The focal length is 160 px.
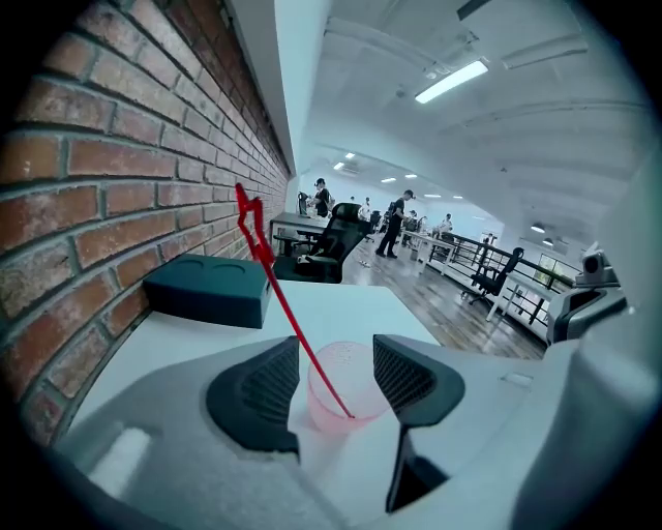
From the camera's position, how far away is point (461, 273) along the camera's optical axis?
304.8 cm

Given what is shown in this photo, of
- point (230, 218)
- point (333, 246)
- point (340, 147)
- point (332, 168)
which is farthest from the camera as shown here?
point (332, 168)

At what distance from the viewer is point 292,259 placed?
135.5cm

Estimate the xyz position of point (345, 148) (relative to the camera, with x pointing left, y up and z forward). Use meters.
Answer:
(-0.240, 2.079, 2.461)

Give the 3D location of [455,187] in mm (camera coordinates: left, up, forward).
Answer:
(-2904, 1778, 2923)

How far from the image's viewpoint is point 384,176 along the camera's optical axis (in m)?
3.94

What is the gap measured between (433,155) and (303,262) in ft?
11.59

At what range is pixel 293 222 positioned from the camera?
1.66 metres

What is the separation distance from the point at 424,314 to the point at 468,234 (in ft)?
11.63

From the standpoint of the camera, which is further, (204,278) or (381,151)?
(381,151)

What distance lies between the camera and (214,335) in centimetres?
21.4

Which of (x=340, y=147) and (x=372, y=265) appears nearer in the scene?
(x=340, y=147)

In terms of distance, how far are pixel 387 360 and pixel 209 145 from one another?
1.942ft

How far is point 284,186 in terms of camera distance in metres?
2.18

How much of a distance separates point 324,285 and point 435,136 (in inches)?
152.95

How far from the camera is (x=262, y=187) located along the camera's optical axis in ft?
3.26

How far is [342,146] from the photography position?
2436mm

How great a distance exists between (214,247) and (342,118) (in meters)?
3.07

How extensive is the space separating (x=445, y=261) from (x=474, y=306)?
1.81m

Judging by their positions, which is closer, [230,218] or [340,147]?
[230,218]

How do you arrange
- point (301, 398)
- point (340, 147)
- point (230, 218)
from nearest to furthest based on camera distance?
1. point (301, 398)
2. point (230, 218)
3. point (340, 147)

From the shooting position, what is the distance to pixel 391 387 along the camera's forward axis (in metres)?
0.07

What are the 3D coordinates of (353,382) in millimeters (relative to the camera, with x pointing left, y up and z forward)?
(-19, -111, 124)
